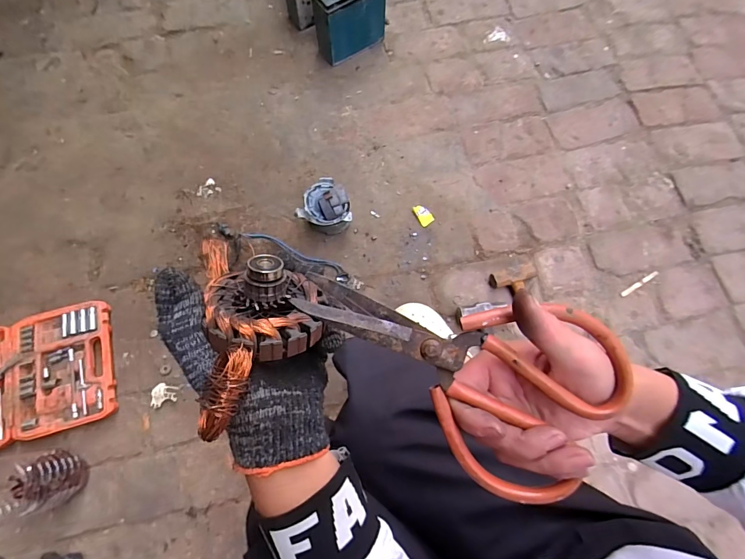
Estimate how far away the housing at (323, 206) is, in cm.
90.1
